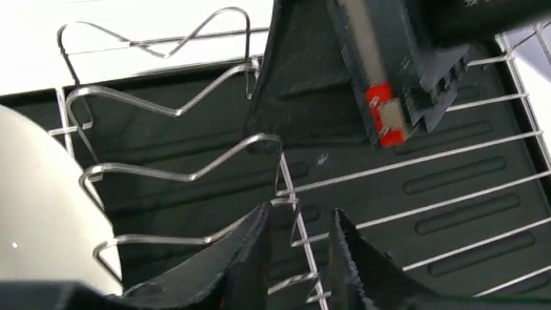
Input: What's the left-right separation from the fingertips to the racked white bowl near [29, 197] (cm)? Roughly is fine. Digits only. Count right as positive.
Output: -14
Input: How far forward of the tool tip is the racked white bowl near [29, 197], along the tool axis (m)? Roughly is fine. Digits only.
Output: 0.03
